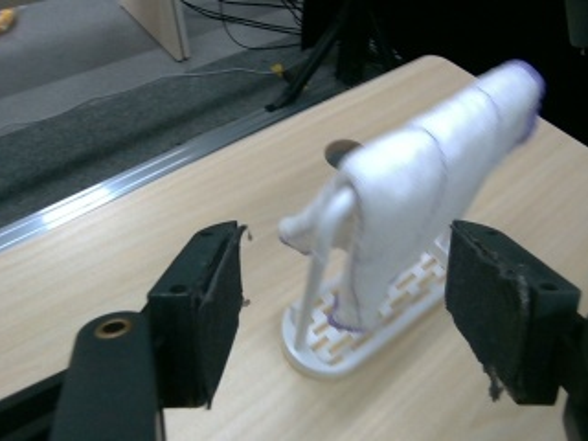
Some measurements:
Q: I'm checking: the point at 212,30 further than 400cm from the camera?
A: No
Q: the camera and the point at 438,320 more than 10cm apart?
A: Yes
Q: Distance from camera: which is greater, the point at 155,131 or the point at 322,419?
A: As for the point at 155,131 and the point at 322,419, the farther away is the point at 155,131.
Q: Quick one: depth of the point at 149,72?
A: Looking through the camera, the point at 149,72 is about 157cm away.
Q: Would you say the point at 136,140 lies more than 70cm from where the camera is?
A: Yes
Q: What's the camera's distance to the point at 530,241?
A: From the viewpoint of this photo, the point at 530,241 is 37cm away.
